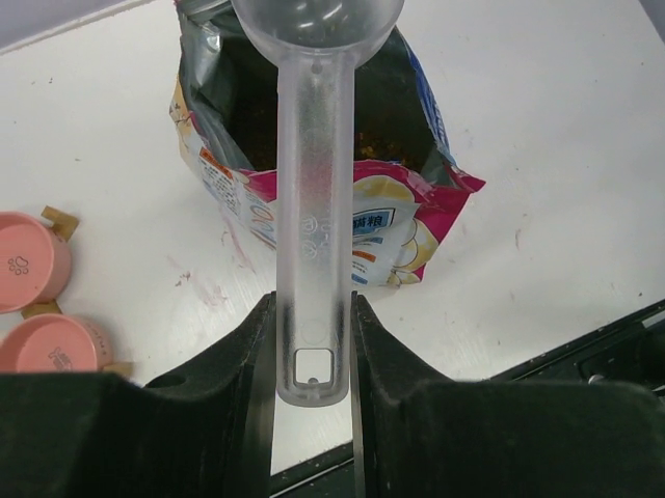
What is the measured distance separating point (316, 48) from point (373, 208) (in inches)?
6.75

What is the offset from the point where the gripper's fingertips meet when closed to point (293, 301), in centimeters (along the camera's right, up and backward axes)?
(-0.7, 0.3, 1.6)

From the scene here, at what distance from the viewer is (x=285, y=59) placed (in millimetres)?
135

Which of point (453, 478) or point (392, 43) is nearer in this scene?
point (453, 478)

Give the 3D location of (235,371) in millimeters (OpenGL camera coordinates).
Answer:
(-20, -24, -81)

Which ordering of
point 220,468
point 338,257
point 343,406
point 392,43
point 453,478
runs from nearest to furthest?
point 453,478, point 220,468, point 338,257, point 392,43, point 343,406

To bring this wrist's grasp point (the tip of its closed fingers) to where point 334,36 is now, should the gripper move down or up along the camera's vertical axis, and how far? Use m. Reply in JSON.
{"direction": "up", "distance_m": 0.092}

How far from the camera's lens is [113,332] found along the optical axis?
54.2 centimetres

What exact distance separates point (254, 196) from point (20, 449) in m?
0.328

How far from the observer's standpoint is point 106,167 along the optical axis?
1.893 ft

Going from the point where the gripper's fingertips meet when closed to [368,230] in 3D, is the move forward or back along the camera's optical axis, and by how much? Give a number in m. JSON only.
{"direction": "forward", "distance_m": 0.172}

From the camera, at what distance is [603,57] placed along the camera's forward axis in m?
0.611

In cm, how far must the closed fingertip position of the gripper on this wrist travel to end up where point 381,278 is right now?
22.8

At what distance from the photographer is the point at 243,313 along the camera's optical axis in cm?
54.8

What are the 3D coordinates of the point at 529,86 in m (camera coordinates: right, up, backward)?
(0.290, 0.250, -0.602)

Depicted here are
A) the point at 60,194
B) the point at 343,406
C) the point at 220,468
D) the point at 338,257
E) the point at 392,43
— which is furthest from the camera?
the point at 60,194

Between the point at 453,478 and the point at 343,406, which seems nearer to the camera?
the point at 453,478

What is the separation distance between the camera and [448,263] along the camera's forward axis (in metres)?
0.561

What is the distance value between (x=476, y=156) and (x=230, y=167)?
1.426ft

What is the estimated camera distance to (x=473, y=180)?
259 mm

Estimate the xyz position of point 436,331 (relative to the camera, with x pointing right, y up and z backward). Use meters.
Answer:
(0.137, -0.104, -0.547)

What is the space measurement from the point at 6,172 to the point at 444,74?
65.1 cm

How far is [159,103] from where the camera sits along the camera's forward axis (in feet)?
1.943

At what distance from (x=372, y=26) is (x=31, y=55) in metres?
0.695

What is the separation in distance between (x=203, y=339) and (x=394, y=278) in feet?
0.997

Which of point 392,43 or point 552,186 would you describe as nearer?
point 392,43

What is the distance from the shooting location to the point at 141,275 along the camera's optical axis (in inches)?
21.80
